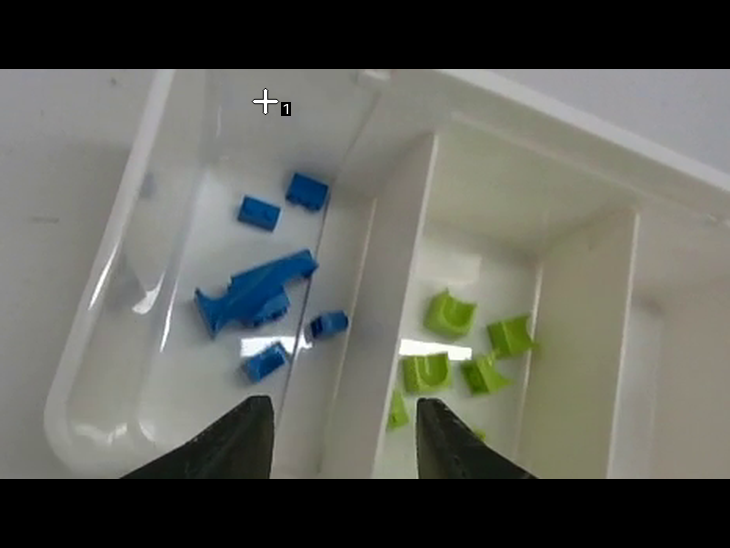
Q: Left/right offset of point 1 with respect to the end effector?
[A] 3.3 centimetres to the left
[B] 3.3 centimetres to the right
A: A
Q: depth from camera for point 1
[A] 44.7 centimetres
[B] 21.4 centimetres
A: B
